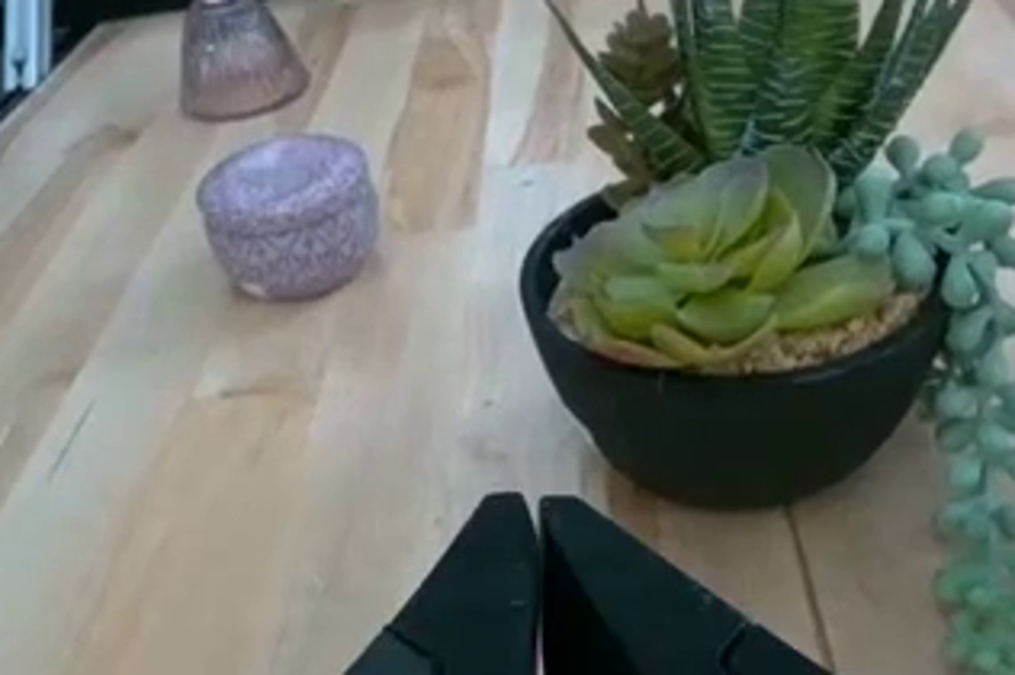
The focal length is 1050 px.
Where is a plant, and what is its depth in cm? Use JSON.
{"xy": [692, 278], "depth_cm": 22.1}
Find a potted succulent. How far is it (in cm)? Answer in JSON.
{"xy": [762, 294], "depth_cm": 22.0}
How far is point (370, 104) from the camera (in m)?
0.509
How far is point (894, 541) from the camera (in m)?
0.247
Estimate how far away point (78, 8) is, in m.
0.684
